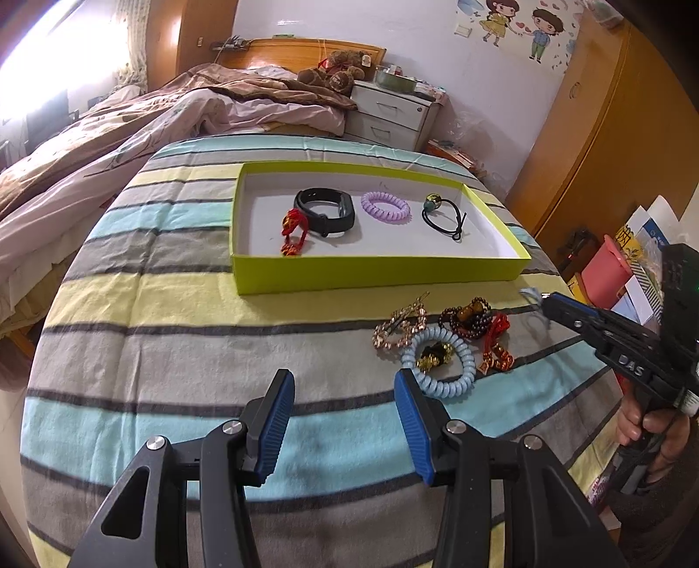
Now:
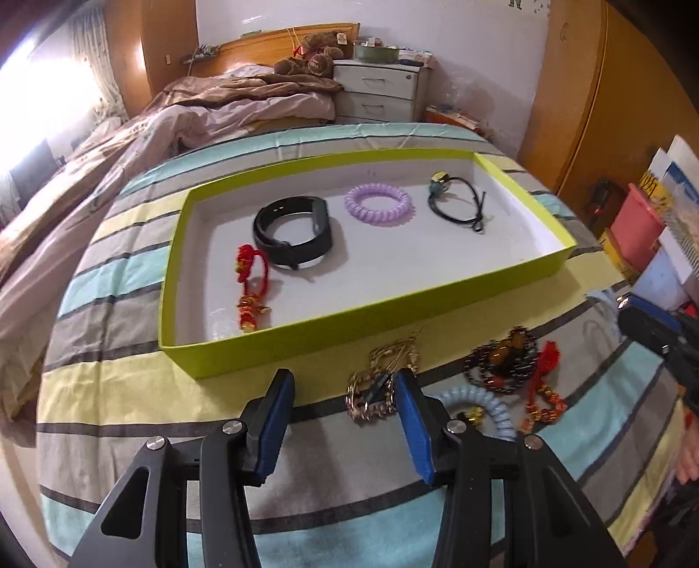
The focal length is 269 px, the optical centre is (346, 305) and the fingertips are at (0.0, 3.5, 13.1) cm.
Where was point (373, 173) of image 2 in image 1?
[384, 185]
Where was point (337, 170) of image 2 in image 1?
[357, 177]
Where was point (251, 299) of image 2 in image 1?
[293, 247]
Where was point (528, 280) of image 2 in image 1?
[490, 277]
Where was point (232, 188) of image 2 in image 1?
[273, 171]
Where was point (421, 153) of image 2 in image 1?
[423, 177]
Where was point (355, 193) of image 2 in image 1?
[369, 196]
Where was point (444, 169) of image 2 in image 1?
[438, 192]
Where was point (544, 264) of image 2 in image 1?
[502, 266]
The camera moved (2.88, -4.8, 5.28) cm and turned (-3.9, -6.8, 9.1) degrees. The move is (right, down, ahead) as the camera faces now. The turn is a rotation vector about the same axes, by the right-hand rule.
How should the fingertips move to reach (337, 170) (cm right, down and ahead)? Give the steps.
Same point in image 1: (357, 177)
Lens distortion: small
With the camera's turn undone = (357, 177) rotated by (3.9, 6.8, -9.1) degrees = (367, 150)
Shift in x = 367 - 337 = 30 px
Pixels from centre = 367 - 346 = 21 px
Depth = (focal length * move right - pixels from centre * move ahead) / shift = (269 * 2.88 - 21 * 5.28) / 30 = (774.72 - 110.88) / 30 = 663.84 / 30 = 22.1 cm
Right of the camera: about -0.8 cm
Down from the camera: about -12.2 cm
Offset = (right, down, depth) - fingertips = (-0.8, -12.2, 22.1) - (0.0, 3.5, 13.1) = (-0.8, -15.7, 9.0) cm
Between the fingers? no
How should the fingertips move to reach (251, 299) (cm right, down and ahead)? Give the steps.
Same point in image 1: (293, 247)
Lens distortion: small
With the camera's turn undone = (293, 247) rotated by (3.9, 6.8, -9.1) degrees = (315, 235)
Shift in x = 315 - 251 = 64 px
Pixels from centre = 315 - 346 = -31 px
Depth = (focal length * move right - pixels from centre * move ahead) / shift = (269 * 2.88 - (-31) * 5.28) / 64 = (774.72 - (-163.68)) / 64 = 938.4 / 64 = 14.7 cm
Right of the camera: about -5.4 cm
Down from the camera: about -0.3 cm
Offset = (right, down, depth) - fingertips = (-5.4, -0.3, 14.7) - (0.0, 3.5, 13.1) = (-5.4, -3.8, 1.6) cm
Between the fingers? no
